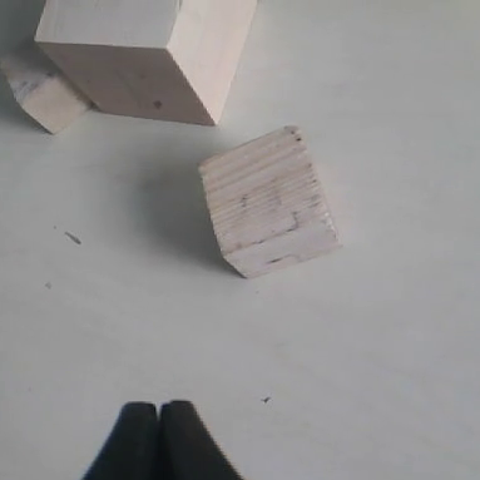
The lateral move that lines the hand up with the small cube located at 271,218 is 55 mm to the right.
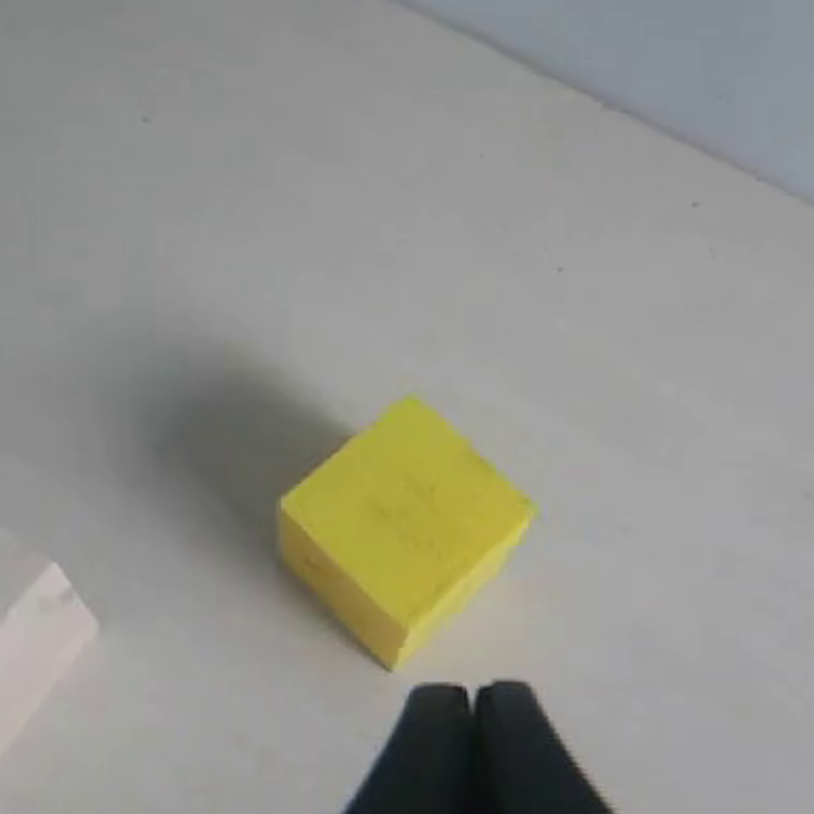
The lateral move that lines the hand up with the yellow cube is 16 mm to the left.
